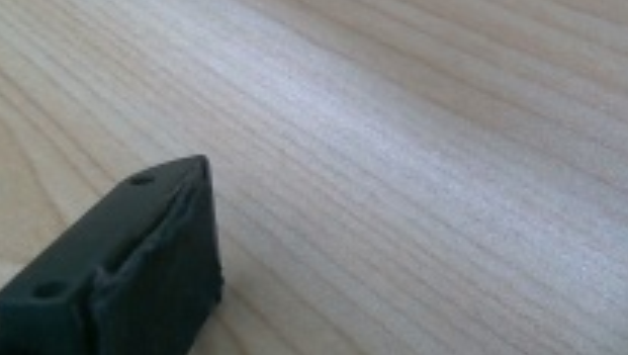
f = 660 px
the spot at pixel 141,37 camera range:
13.2cm
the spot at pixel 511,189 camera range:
10.7cm
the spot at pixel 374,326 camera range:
10.1cm
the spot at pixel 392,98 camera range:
11.8cm
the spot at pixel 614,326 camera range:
9.5cm
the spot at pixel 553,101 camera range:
11.3cm
